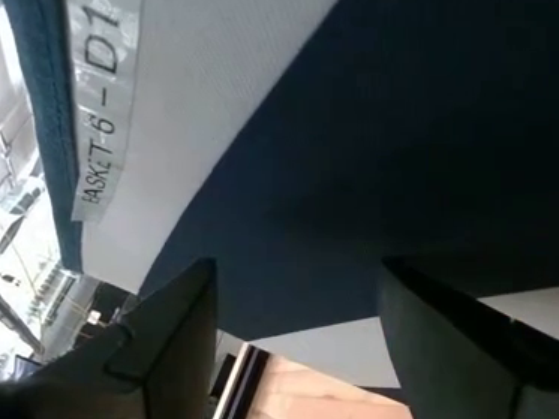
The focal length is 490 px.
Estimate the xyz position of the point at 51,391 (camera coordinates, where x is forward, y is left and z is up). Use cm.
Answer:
(3.6, 1.7, -1.4)

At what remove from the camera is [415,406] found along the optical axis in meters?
0.090

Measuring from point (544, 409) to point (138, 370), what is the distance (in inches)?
1.87

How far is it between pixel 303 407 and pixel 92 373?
0.552 m

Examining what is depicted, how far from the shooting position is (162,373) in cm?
6.3

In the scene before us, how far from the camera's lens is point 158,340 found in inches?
2.64

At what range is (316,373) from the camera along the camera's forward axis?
1.891 feet

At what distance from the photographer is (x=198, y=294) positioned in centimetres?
8.4

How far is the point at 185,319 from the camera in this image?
0.245ft

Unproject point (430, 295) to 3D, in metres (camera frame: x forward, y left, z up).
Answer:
(0.086, -0.026, -0.015)

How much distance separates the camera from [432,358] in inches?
3.26

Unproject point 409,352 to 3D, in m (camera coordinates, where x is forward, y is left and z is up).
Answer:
(0.092, -0.024, -0.026)

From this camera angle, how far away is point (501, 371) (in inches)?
2.51

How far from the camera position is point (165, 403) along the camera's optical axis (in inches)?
2.55
